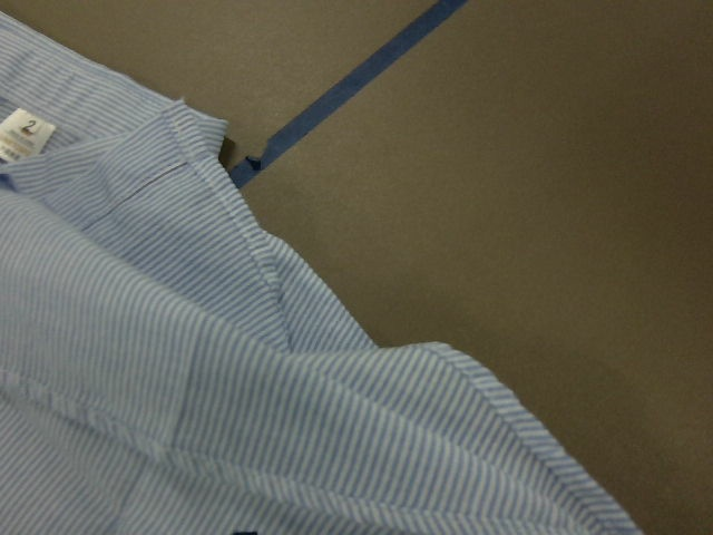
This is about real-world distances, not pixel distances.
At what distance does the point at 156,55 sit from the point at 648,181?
22.5cm

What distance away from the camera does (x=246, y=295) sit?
184mm

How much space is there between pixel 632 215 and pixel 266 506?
0.169 meters

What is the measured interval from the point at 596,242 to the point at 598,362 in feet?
0.150

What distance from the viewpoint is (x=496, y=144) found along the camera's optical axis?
0.212 meters

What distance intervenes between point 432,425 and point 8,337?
155 mm

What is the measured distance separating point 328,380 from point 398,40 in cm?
15.7

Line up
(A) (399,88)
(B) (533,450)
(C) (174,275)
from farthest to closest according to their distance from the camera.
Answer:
(A) (399,88), (C) (174,275), (B) (533,450)

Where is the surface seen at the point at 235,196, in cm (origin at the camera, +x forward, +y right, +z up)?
(19.7, -4.7, 2.6)

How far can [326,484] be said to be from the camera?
0.541 ft

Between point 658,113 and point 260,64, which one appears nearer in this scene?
point 658,113

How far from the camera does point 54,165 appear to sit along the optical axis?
0.223 metres

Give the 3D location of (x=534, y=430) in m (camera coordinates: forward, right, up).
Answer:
(0.167, 0.057, -0.054)

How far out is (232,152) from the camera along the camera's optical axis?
22.3cm

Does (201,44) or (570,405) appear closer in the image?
(570,405)

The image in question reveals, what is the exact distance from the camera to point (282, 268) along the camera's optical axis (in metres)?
0.186

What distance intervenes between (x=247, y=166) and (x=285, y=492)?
0.129m

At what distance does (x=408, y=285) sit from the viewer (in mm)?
195

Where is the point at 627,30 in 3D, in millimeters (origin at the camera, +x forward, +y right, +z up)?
(226, 119, 103)

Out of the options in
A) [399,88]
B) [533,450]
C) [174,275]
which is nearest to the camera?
[533,450]

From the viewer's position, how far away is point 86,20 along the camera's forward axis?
0.847 feet

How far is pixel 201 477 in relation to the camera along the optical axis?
0.559ft

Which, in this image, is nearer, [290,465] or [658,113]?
[290,465]
